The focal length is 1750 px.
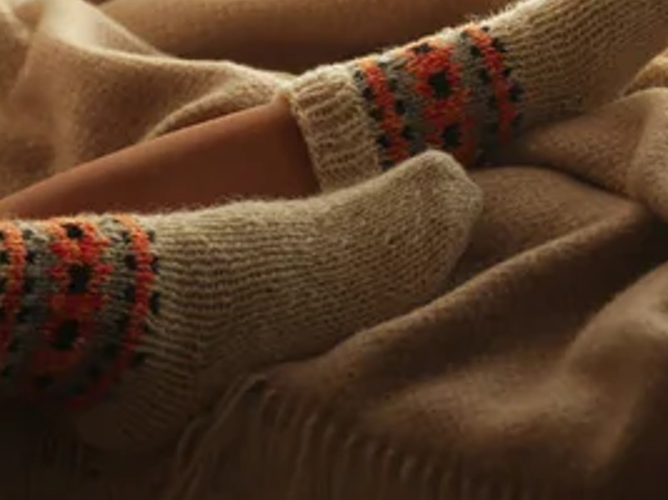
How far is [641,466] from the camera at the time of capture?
2.28 feet

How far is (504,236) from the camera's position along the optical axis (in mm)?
913

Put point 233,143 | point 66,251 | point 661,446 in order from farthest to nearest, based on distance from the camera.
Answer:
point 233,143 > point 66,251 > point 661,446

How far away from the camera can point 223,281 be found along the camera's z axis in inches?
33.3

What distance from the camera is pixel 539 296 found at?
835 mm

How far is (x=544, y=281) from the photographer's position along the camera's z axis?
0.84m

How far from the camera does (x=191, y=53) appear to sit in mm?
1214

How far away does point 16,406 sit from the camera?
0.90 m

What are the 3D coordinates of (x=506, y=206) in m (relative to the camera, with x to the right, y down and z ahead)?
(0.09, -0.02, 0.93)

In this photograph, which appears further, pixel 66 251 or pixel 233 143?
pixel 233 143

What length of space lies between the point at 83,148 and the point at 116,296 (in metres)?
0.32

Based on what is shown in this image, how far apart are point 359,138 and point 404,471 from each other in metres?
0.26

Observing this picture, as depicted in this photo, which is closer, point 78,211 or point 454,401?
point 454,401

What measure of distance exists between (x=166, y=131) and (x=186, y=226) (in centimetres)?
21

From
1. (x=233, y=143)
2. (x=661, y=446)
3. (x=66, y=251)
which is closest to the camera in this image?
(x=661, y=446)

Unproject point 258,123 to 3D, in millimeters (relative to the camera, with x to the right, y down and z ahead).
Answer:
(-42, -71, 980)

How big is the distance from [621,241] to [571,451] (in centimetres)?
16

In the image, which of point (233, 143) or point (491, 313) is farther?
point (233, 143)

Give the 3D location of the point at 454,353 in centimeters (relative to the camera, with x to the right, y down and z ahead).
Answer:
(6, 5, 82)

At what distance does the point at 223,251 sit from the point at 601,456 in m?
0.24

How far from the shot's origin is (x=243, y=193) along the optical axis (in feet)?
3.16

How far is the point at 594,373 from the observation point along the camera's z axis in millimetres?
755

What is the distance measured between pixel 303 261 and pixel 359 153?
0.12 meters
